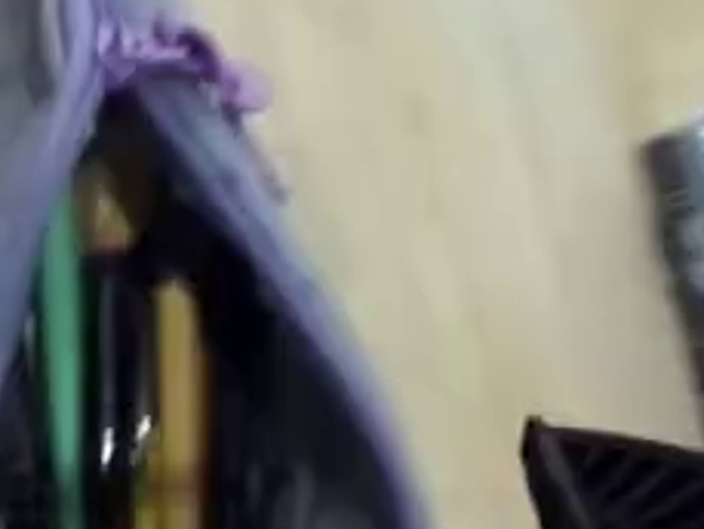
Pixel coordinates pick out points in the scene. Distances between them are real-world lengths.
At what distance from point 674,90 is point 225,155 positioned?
23.4 cm

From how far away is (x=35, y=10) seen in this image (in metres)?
0.247

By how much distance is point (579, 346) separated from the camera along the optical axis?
15.09 inches

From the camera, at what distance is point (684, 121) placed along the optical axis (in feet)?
1.361

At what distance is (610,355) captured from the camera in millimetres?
389

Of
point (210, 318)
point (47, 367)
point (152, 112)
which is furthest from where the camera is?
point (210, 318)

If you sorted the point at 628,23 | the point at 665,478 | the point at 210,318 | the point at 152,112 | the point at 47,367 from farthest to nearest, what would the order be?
1. the point at 628,23
2. the point at 210,318
3. the point at 47,367
4. the point at 152,112
5. the point at 665,478

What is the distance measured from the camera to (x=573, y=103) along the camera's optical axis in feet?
1.294

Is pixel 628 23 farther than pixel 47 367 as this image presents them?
Yes

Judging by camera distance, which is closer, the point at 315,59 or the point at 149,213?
the point at 149,213

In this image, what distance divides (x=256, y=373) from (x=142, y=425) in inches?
1.24

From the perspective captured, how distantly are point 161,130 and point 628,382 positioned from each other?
217 mm

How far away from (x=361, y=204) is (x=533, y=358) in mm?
78

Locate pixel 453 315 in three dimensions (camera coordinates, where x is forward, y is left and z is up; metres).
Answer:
(0.363, -0.032, -0.017)

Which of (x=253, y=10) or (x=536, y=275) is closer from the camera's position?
(x=253, y=10)

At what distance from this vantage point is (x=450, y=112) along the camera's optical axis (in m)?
0.372

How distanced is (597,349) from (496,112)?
0.086 m

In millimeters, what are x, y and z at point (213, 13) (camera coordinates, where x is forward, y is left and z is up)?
(339, 42, 74)

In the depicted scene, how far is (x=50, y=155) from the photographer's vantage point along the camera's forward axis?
0.706 ft

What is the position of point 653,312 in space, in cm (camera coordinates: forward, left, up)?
(39.9, -10.3, -1.7)

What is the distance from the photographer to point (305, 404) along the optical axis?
0.260 meters

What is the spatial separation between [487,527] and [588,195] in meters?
0.118

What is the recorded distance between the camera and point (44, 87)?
0.227 meters
